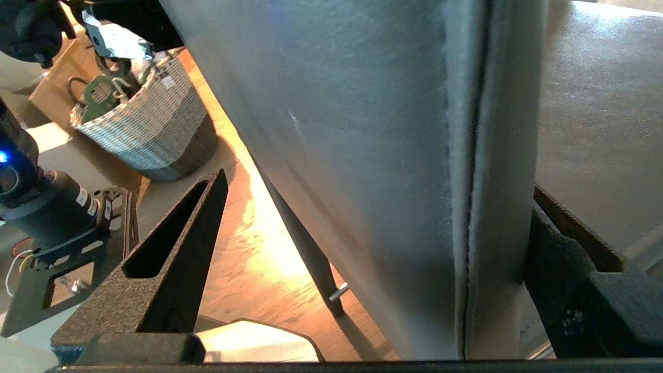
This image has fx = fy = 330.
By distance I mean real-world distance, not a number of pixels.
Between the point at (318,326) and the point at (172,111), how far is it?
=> 92.5cm
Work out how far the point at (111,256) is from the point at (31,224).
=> 10.6cm
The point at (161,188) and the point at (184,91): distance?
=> 39.4cm
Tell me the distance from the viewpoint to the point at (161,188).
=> 132.9cm
